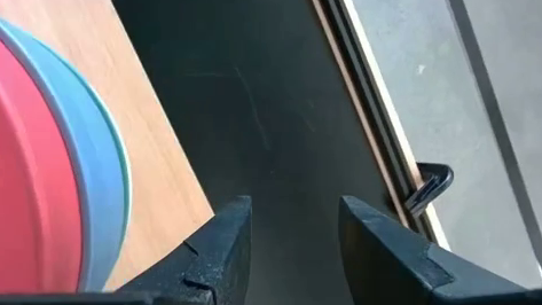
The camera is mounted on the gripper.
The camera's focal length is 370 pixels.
**I need to know which of point (327,164) and point (410,56) is farther from the camera. Reply in plain English.**
Point (410,56) is further.

**How far back from point (254,247) is point (518,69) along the optical axis? Reply in plain English.**
1322 millimeters more distance.

**What is the direct line distance between point (518,69) and point (277,225)? Reply in plain English.**
1811 millimeters or so.

**How far off is point (453,164) from whoever took this picture? Reply in plain English.**
Its depth is about 1605 millimeters.

